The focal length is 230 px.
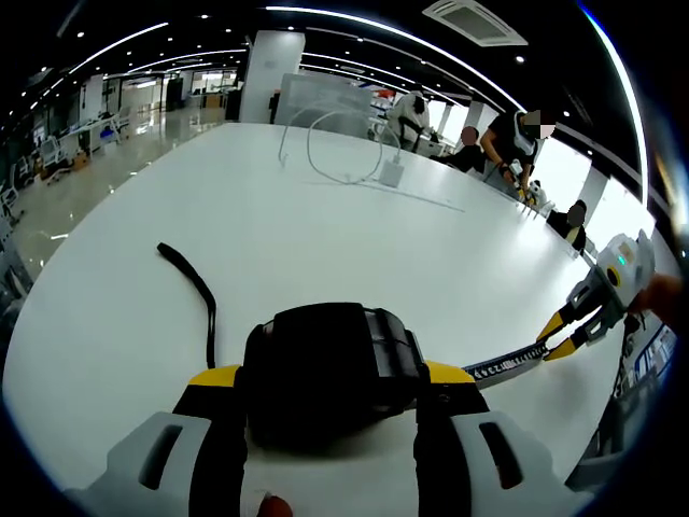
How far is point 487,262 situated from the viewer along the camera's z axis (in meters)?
0.34

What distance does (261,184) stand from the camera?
34.5 centimetres

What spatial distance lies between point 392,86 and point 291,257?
22.103 ft

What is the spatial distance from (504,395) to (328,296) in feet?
0.67

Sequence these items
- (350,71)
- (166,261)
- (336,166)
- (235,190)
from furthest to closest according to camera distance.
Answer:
(350,71) > (336,166) > (235,190) > (166,261)

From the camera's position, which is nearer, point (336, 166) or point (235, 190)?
point (235, 190)

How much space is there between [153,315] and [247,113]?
16.684 ft

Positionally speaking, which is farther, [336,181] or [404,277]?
[336,181]

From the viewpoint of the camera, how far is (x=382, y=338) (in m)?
0.08

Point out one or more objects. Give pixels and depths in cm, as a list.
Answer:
- chunky black tape measure case (328, 376): 6.9 cm

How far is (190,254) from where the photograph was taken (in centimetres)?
19.6

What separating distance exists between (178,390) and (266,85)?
17.058ft

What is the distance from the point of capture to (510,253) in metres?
0.41

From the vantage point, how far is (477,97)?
3.69 meters

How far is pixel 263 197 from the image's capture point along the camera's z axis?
1.023ft

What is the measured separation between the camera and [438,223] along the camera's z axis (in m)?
0.40

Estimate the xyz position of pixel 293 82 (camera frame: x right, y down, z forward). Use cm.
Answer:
(-22.2, -87.0, 83.0)

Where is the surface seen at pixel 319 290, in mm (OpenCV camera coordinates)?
(-18, 25, 207)
